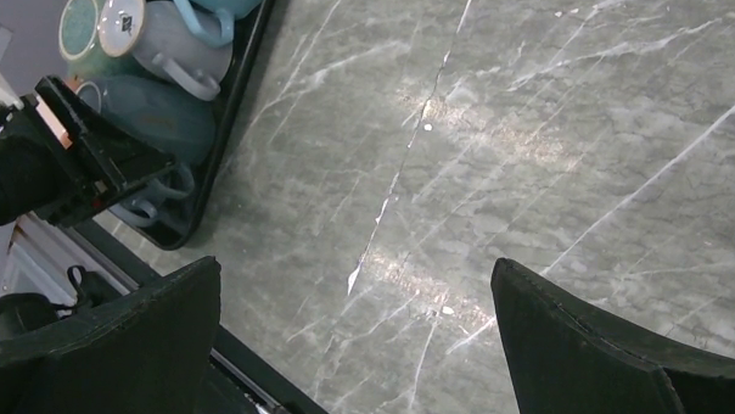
[request] In a left-right mirrored copy of this photo, which side shows the handle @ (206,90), left or right?
[reply] right
[request] If a conveyor moved the handle sideways until it reached the gripper, would it carry the handle left or right in the camera image?
[reply] right
[request] Suppose the lens faces north horizontally: is the mug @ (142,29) more to the east or west of the image centre?
[reply] west
[request] If a printed copy of the photo were rotated by 180 degrees once, where would the mug be, left or right?
[reply] right
